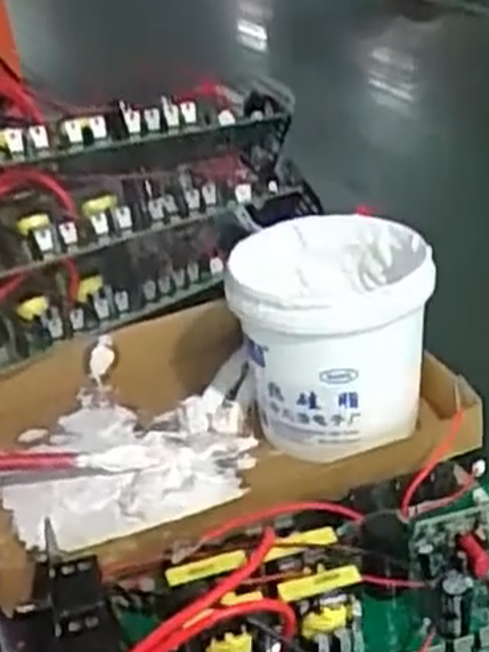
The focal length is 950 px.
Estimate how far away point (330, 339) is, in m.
0.55
